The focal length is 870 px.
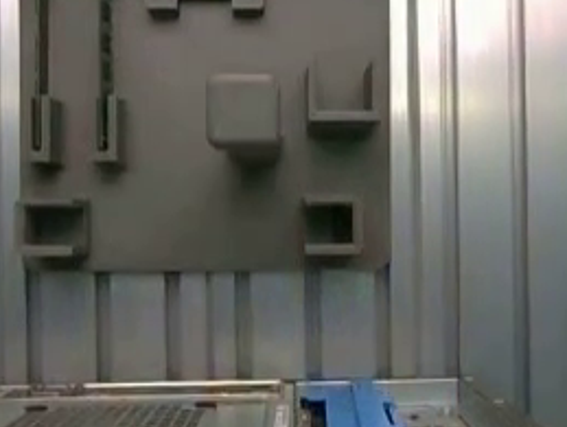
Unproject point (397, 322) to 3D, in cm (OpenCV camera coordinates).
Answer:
(6.5, 6.3, 49.2)

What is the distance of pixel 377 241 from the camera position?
0.490m

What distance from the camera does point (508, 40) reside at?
19.59 inches

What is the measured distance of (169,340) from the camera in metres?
0.492

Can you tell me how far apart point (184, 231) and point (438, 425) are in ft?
0.578

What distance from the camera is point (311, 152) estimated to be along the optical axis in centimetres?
49.0

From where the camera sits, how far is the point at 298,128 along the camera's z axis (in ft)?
1.607

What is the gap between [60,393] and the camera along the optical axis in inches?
17.59

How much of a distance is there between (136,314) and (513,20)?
273 mm

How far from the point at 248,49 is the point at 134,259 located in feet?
0.439

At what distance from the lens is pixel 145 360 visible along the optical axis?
49.2cm

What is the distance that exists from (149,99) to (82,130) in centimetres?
4.1

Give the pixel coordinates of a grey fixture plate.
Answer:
[202,71]

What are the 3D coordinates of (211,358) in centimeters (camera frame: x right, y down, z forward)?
(-4.1, 8.2, 49.2)

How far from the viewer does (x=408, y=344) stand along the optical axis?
49.2cm
